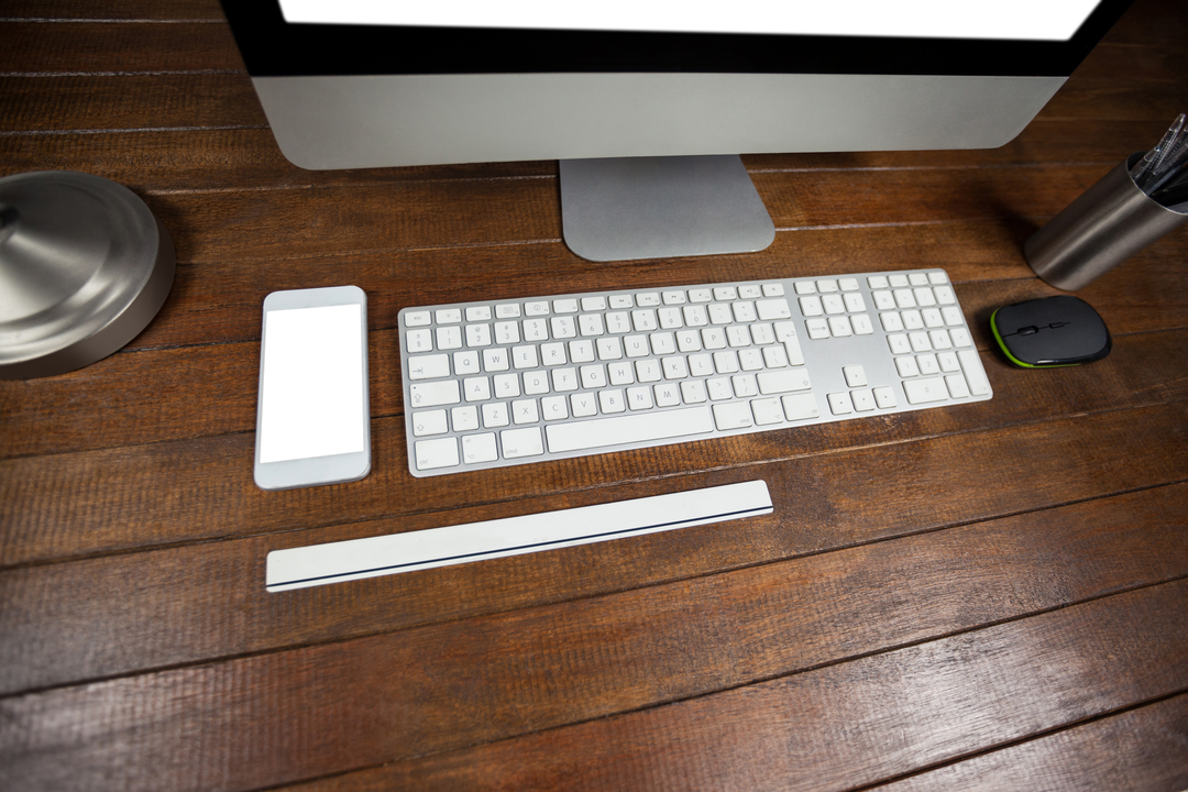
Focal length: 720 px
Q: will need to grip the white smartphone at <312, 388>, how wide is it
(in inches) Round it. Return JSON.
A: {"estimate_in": 3}
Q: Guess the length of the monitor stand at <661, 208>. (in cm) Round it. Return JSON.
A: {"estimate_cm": 17}
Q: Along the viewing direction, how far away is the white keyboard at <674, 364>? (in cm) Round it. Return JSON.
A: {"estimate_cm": 52}
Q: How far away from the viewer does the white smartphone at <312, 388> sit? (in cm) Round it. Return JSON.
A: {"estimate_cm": 47}
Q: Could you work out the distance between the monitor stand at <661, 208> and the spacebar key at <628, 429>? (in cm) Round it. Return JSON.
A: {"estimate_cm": 20}
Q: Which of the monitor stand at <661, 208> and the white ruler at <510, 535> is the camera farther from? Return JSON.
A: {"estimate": "monitor stand"}
